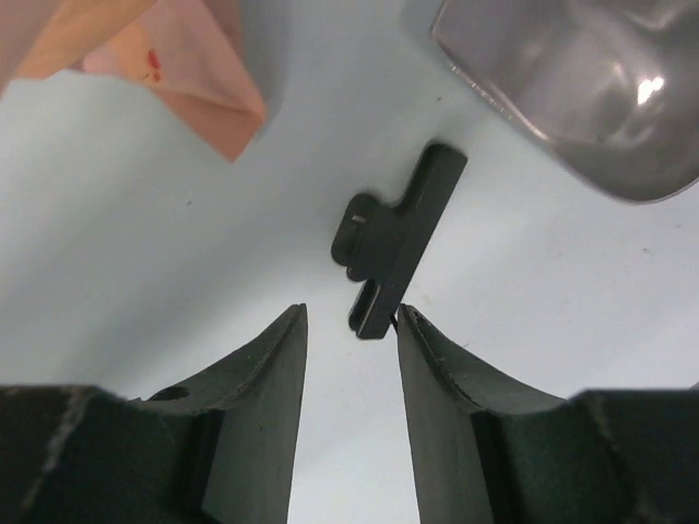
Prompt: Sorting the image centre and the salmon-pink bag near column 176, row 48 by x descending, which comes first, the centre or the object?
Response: the centre

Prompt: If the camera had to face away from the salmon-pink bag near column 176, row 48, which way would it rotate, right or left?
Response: right

